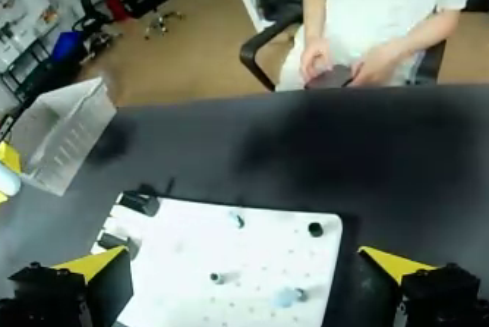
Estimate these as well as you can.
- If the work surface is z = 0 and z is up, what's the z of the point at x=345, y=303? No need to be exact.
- It's 0.00 m up.
